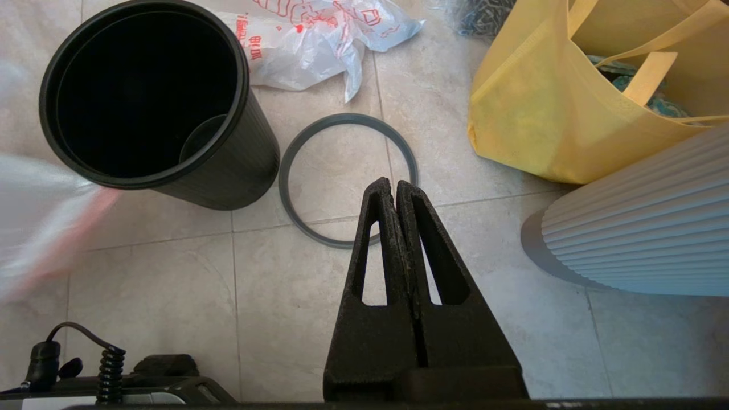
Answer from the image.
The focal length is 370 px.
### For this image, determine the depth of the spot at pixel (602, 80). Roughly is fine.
about 368 millimeters

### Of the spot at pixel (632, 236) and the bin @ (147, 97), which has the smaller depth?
the spot at pixel (632, 236)

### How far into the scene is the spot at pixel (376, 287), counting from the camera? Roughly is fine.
about 644 millimeters

